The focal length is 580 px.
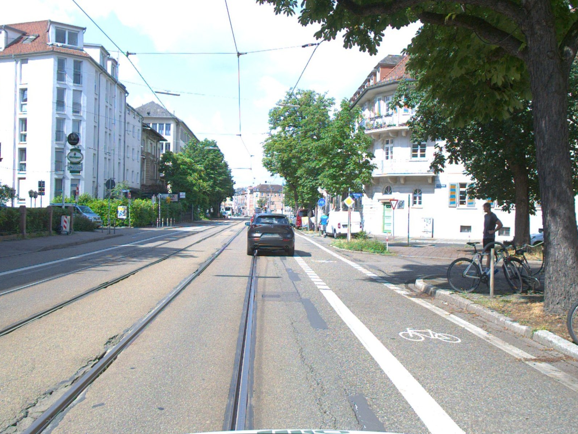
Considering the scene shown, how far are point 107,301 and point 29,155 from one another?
50065 mm

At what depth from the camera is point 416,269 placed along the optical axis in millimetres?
18415

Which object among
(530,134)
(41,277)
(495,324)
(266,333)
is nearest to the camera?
(266,333)

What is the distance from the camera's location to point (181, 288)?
12170 millimetres

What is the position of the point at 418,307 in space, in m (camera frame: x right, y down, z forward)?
(2.29, 1.54, 10.46)

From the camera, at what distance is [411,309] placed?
401 inches

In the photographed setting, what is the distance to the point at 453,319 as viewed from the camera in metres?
9.33

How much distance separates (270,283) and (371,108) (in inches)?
1470

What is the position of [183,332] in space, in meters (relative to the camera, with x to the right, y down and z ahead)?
(-1.36, 1.42, 7.52)

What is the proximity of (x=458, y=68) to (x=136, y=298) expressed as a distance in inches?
300

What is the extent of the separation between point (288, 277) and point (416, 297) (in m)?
3.62

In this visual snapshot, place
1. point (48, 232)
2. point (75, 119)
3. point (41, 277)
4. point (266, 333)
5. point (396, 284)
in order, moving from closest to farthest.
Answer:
point (266, 333)
point (41, 277)
point (396, 284)
point (48, 232)
point (75, 119)

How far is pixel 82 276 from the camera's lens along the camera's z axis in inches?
540

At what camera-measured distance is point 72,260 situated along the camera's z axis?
18482mm

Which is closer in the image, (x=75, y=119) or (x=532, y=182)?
(x=532, y=182)

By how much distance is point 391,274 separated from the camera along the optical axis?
16746mm

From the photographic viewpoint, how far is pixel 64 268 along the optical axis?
51.3 ft

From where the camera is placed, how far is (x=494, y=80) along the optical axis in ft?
38.5

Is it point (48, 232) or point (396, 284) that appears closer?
point (396, 284)

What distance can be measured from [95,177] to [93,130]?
461 centimetres

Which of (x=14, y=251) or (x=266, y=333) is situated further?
(x=14, y=251)

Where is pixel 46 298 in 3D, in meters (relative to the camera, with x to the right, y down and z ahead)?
(-4.24, 1.36, 10.11)

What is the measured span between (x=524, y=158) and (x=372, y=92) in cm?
2231
